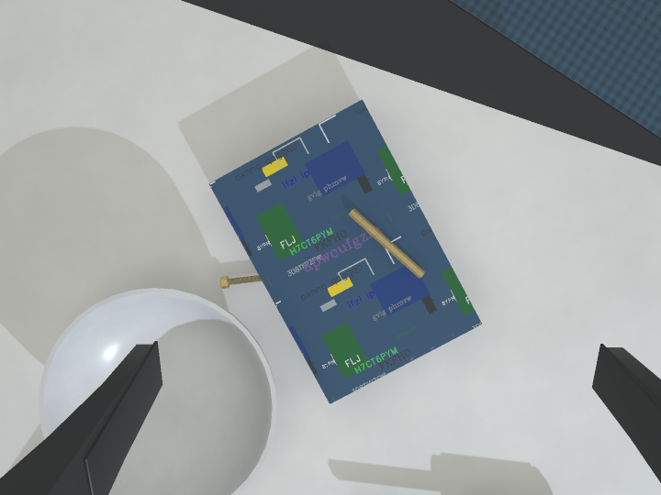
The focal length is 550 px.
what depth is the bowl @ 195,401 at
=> 39.5 centimetres.
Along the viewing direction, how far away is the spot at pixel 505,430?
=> 39.6 centimetres.
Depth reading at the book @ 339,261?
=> 37.1 centimetres.
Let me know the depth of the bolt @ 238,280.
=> 38.9 centimetres.
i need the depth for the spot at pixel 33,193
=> 39.4 centimetres.
